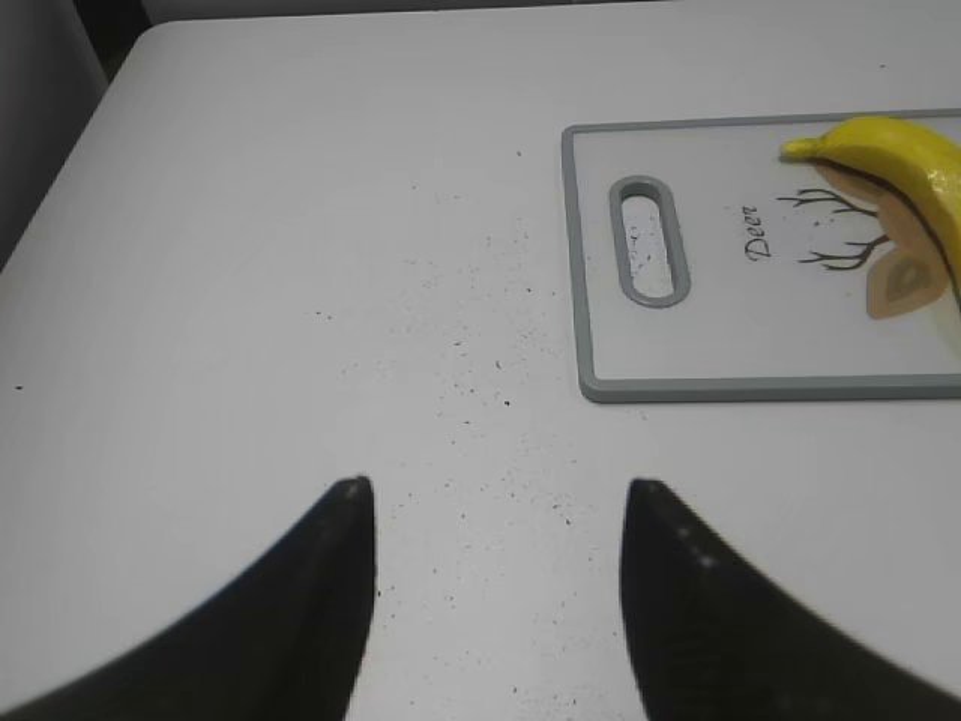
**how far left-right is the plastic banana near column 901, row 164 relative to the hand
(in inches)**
right 9.7 inches

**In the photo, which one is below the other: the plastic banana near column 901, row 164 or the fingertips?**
the fingertips

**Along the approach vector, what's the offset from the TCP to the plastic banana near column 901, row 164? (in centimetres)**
35.8 centimetres

